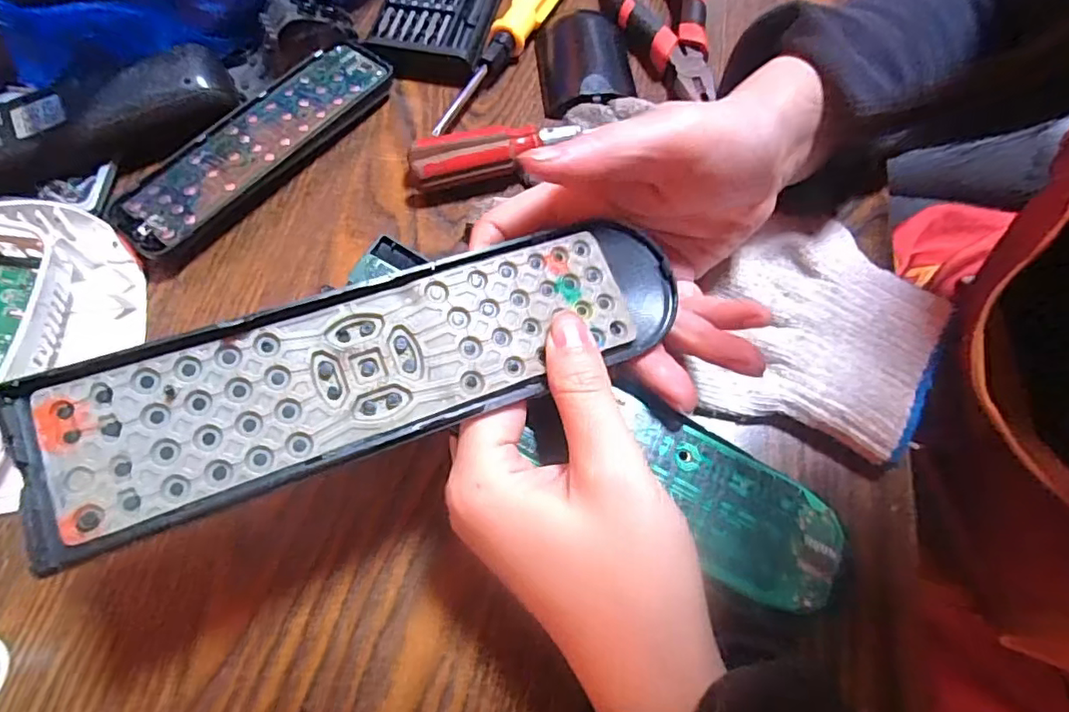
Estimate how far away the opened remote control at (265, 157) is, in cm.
29.1
